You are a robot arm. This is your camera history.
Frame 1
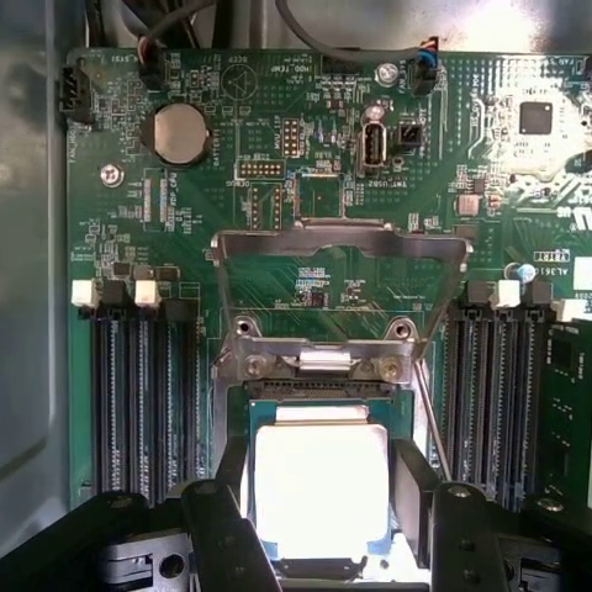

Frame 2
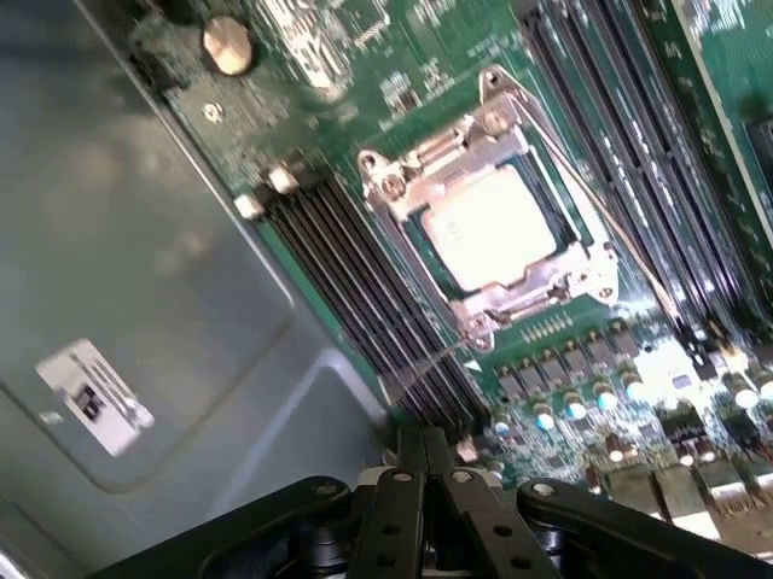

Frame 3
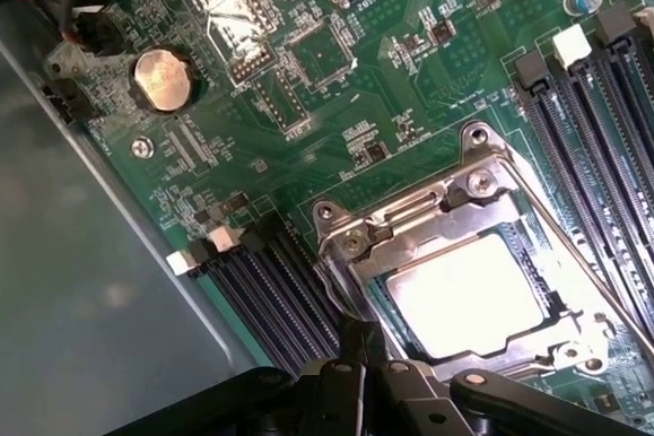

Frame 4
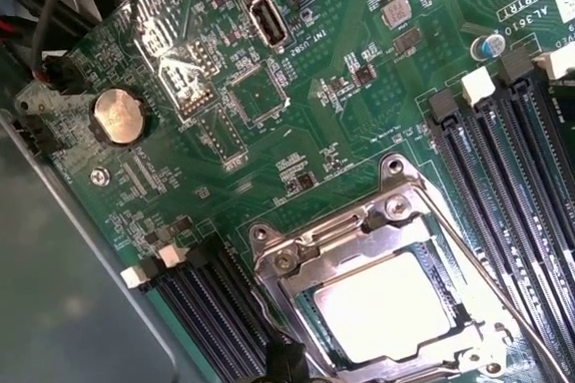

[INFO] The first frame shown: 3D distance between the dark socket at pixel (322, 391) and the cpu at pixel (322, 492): 3.7 centimetres.
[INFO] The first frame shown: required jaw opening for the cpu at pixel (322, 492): 3.8 centimetres.
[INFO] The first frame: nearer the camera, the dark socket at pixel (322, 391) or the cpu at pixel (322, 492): The cpu.
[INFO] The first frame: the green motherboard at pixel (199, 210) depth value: 17.0 centimetres.
